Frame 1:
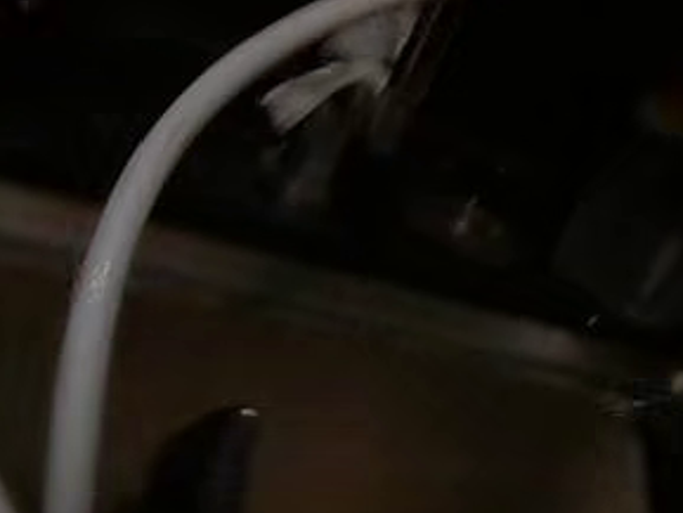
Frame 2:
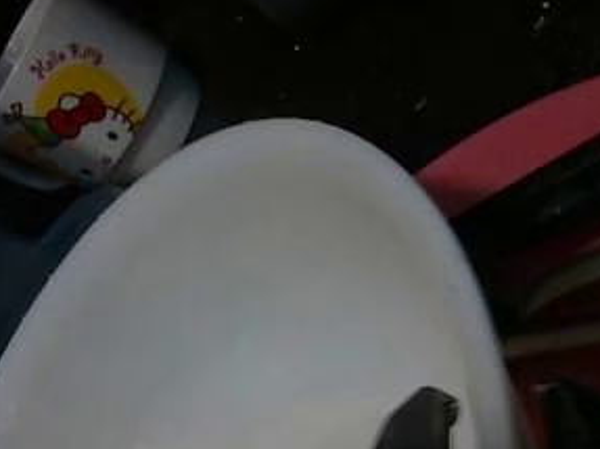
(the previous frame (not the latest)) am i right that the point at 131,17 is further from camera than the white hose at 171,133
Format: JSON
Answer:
{"answer": true}
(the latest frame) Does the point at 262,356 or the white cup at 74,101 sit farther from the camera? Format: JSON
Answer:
{"answer": "white cup at 74,101"}
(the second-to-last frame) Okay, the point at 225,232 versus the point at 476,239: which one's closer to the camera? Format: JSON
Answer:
{"answer": "point at 225,232"}
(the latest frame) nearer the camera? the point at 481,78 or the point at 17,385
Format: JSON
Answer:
{"answer": "point at 17,385"}
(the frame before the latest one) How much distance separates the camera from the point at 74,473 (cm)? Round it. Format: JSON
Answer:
{"answer_cm": 24}
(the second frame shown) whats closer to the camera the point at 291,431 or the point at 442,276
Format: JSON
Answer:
{"answer": "point at 442,276"}
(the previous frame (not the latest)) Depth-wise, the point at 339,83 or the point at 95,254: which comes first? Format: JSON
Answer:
{"answer": "point at 95,254"}
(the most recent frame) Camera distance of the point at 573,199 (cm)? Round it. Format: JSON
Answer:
{"answer_cm": 17}
